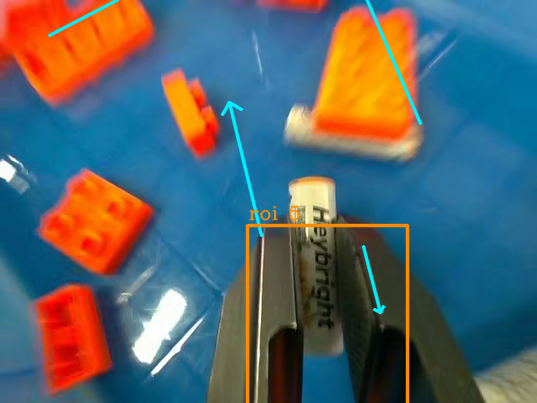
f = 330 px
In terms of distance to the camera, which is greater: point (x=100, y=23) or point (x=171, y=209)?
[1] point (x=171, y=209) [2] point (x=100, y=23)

[2] point (x=100, y=23)

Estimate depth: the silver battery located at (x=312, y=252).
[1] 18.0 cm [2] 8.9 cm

[2] 8.9 cm

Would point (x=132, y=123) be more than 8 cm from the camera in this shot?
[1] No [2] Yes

[2] Yes

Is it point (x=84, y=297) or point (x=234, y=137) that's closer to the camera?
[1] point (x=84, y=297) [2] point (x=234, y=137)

[1] point (x=84, y=297)

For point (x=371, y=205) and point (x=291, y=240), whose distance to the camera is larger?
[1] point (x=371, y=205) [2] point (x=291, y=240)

[1] point (x=371, y=205)

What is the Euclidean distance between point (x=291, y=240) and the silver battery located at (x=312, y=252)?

1.1 cm

